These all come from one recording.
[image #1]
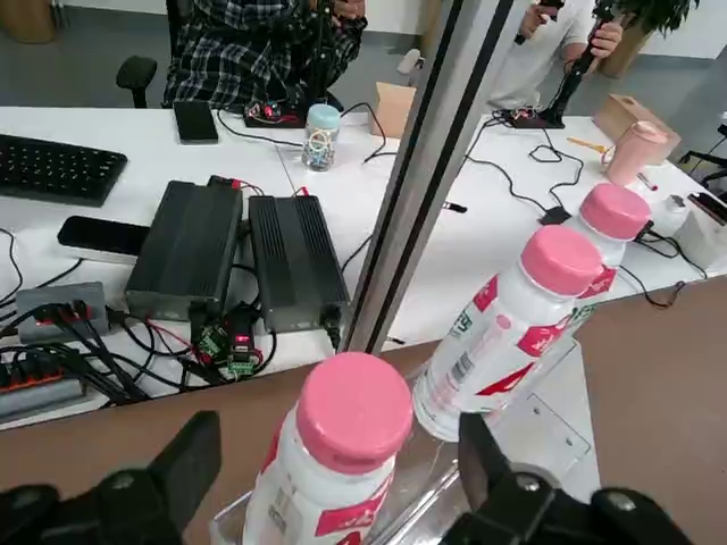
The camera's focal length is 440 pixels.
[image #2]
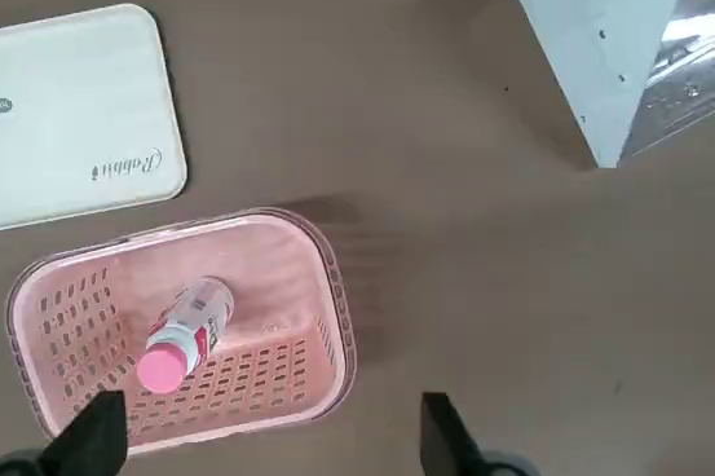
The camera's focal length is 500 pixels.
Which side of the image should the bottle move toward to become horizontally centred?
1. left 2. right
2
